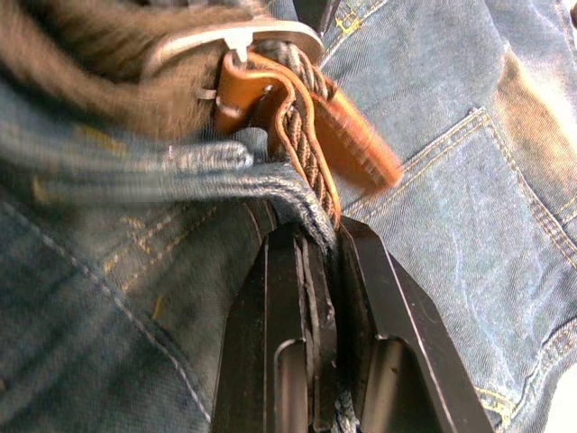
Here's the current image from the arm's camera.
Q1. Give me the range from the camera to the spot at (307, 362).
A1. 0.060 metres

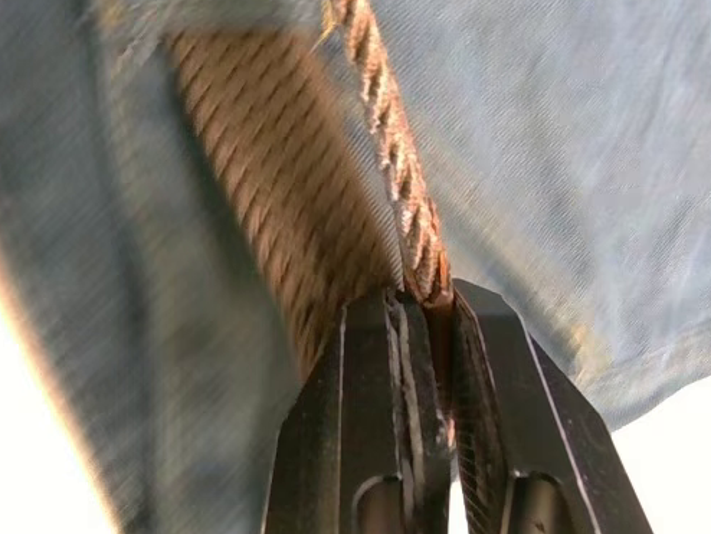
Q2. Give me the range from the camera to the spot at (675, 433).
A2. 0.228 metres

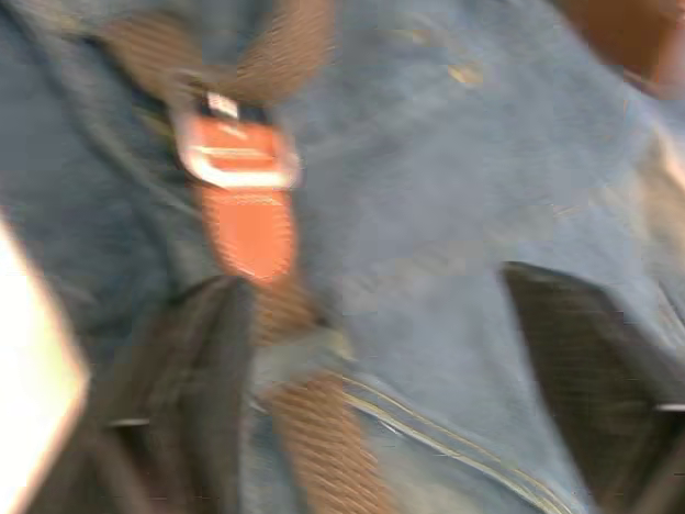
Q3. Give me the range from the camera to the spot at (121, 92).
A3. 0.151 metres

